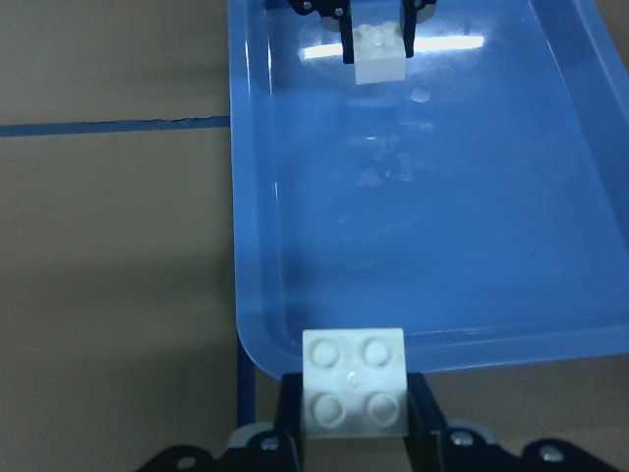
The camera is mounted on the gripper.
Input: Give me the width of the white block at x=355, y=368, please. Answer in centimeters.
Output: ~3.1 cm
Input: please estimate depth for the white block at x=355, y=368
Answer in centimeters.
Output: ~13.5 cm
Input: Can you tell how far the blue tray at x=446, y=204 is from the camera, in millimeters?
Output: ~298 mm
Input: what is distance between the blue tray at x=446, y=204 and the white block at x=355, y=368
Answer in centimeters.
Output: ~18.8 cm
